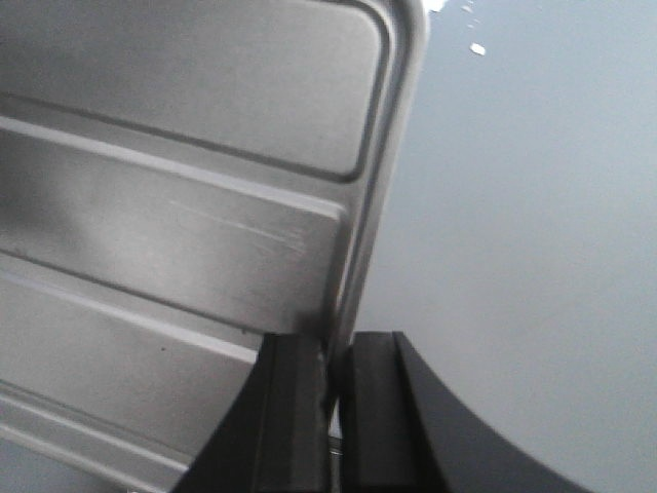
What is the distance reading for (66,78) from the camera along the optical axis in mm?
125

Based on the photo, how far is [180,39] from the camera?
0.380 ft

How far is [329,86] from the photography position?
4.38 inches

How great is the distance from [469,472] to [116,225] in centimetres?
10.5

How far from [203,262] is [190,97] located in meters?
0.04

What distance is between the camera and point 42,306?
0.470 ft

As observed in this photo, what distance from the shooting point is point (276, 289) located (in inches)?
4.98

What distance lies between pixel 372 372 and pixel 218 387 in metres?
0.06

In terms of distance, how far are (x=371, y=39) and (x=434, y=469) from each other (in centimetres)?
8.3

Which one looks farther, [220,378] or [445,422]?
[220,378]

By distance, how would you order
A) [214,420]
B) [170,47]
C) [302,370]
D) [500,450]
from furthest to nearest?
1. [214,420]
2. [170,47]
3. [302,370]
4. [500,450]

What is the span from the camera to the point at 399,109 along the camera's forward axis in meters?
0.11

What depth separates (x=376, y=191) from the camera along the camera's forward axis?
4.51 inches

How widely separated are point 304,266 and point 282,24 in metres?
0.06

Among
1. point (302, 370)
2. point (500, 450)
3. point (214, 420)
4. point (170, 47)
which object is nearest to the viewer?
point (500, 450)

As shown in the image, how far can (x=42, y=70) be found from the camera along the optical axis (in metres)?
0.13

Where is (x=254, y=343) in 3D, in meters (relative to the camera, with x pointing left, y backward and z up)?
(0.019, -0.132, -0.030)

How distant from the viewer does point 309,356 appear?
0.324 ft

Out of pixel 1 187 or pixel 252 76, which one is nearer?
pixel 252 76

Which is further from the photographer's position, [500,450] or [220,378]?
[220,378]

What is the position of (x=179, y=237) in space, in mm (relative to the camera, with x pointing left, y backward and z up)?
(38, -130, -2)

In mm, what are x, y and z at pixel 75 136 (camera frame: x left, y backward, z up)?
(65, -130, 24)

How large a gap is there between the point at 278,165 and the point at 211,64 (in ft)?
0.09
